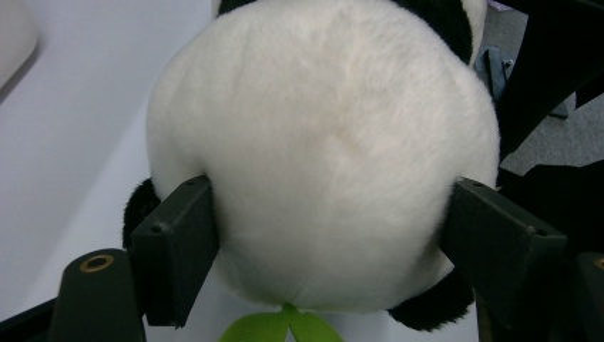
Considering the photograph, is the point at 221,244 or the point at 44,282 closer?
the point at 221,244

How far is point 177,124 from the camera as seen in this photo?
0.085 m

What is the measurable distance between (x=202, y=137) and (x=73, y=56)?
219 millimetres

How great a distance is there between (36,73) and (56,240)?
129 mm

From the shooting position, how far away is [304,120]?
0.248 feet

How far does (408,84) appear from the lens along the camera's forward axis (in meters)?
0.081

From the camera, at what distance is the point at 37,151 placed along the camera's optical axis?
19.2cm

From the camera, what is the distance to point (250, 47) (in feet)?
0.267

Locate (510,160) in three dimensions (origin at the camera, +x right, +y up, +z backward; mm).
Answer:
(728, 38, -1072)

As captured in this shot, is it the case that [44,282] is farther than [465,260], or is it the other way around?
[44,282]

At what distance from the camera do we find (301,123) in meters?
0.075

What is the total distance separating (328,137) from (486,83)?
4.778ft

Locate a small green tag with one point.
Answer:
(281, 327)

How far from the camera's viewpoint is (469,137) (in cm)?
8.6

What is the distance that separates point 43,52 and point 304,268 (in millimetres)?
266

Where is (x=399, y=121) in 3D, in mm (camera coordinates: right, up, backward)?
(25, 13, -79)

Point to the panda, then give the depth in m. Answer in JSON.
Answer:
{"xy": [321, 156], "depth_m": 0.074}

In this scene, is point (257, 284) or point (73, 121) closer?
point (257, 284)

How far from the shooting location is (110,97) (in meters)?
0.215
